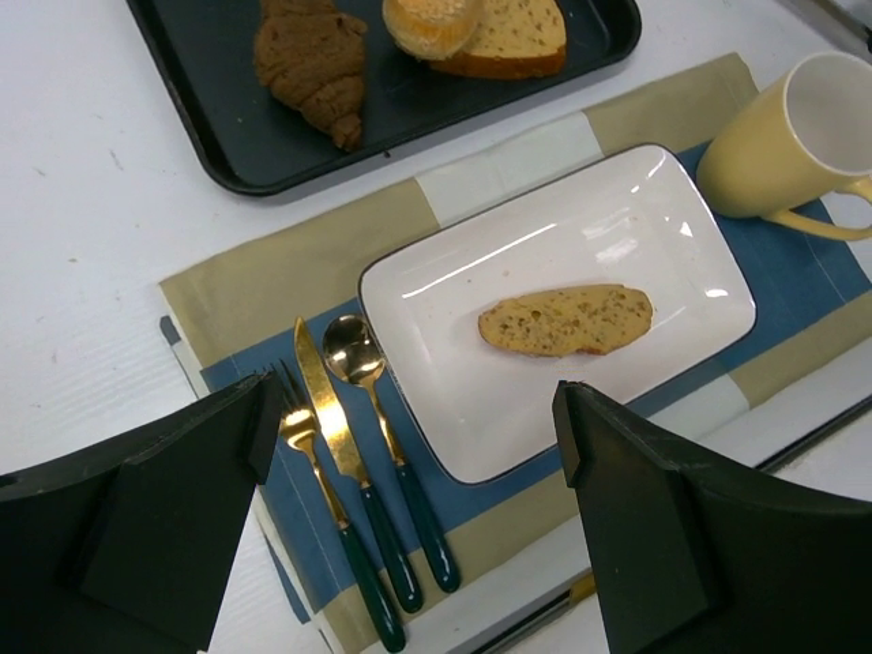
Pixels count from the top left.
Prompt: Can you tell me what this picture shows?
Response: A robot gripper's view of a table setting with a slice of bread on a white rectangular plate, gold cutlery with green handles, a yellow mug, a striped placemat and a black tray of baked goods.

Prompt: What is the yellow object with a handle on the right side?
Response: It is a yellow mug.

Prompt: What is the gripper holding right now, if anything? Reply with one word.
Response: Nothing

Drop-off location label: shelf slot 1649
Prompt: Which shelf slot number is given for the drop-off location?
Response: The drop-off location is shelf slot 1649.

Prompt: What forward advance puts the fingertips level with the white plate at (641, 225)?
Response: 22.0 cm.

